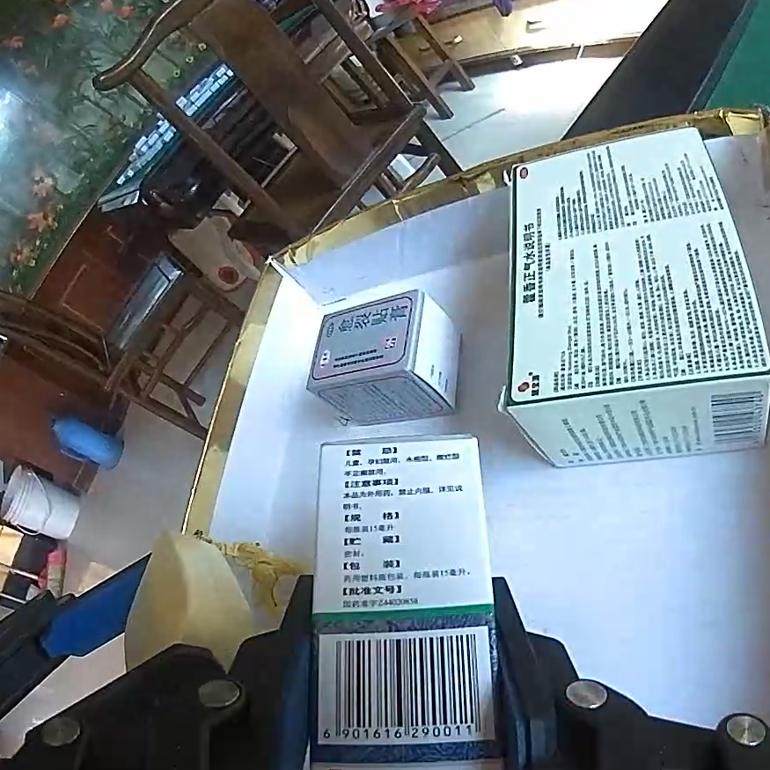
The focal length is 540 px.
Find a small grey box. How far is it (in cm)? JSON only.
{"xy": [386, 356], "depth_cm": 17.9}
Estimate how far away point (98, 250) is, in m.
2.211
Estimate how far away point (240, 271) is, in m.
2.141
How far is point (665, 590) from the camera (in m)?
0.135
